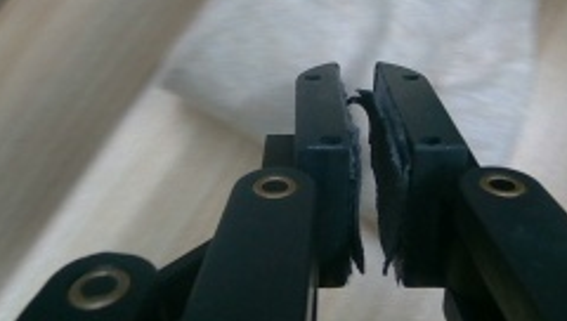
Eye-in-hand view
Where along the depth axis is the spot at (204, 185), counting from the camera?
It's 13.7 cm away.
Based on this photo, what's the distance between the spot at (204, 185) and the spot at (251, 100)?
Roughly 3.9 cm.
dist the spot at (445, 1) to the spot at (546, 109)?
Straight line: 5.6 cm.
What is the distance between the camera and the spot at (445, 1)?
The depth is 11.6 cm.
